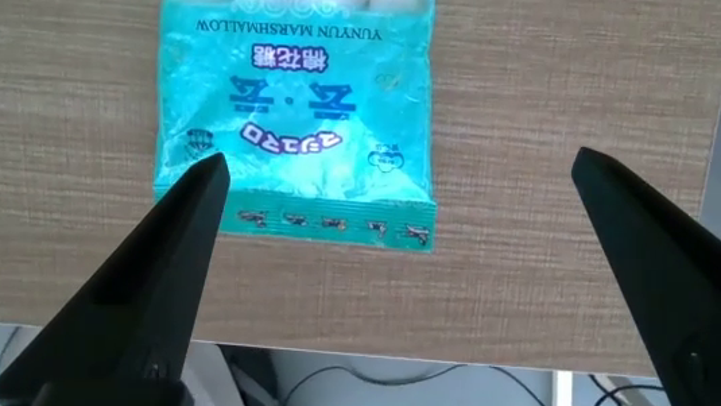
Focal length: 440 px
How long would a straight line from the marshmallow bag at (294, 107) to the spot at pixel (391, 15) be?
5.9cm
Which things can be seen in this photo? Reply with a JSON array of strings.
["turquoise marshmallow bag", "brown wood-grain tabletop", "two black gripper fingers", "dark cables"]
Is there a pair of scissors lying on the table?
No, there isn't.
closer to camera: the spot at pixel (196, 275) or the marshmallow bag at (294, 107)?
The spot at pixel (196, 275)
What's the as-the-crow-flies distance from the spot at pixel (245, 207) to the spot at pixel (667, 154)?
21.7cm
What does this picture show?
A shiny turquoise bag of marshmallows lies upside down to the viewer on a brown wood-grain tabletop, with two black gripper fingers reaching in from the lower corners and dark cables below the table edge.
